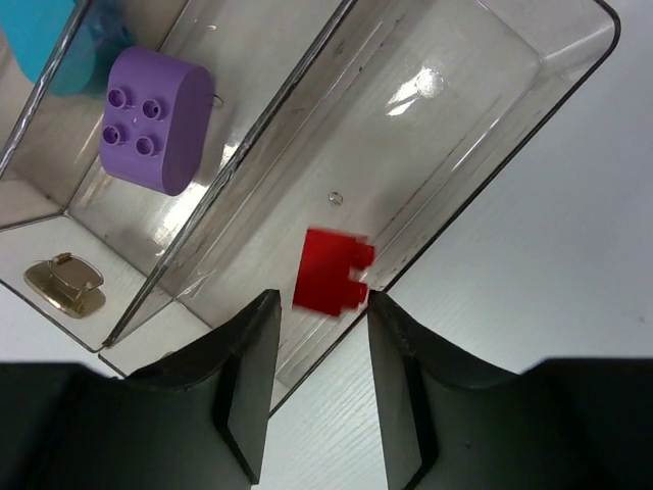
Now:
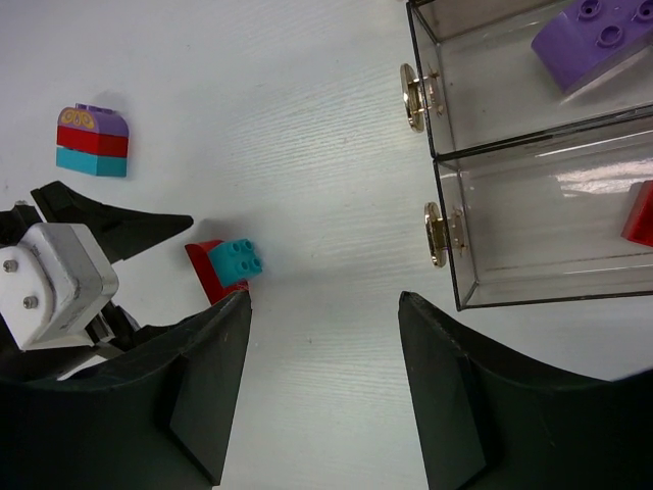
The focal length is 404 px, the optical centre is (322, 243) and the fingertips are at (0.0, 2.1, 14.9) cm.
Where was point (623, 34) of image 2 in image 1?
[154, 139]
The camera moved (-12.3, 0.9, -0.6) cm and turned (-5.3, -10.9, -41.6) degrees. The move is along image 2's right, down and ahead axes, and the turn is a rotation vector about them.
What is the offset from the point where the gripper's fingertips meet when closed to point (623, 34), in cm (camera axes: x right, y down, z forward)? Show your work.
Same point in image 1: (154, 139)
Lens distortion: small
Without the rotation = (154, 139) rotated by (5.3, 10.9, 41.6) degrees = (349, 46)
Disparity in x = 349 − 623 = -274 px
Pixels from centre = 349 − 322 = 27 px
Depth = (focal length × move right − pixels from centre × move ahead) / disparity = (404 × (-12.3) − 27 × (-0.6)) / (-274) = (-4969.2 − (-16.2)) / (-274) = -4953 / (-274) = 18.1 cm
Right of the camera ≈ 13.7 cm
Down from the camera ≈ -9.5 cm
Offset = (right, down, depth) − fingertips = (13.7, -9.5, 18.1) − (0.0, 2.1, 14.9) = (13.7, -11.6, 3.2) cm
If I closed now, would that point be between the fingertips? no
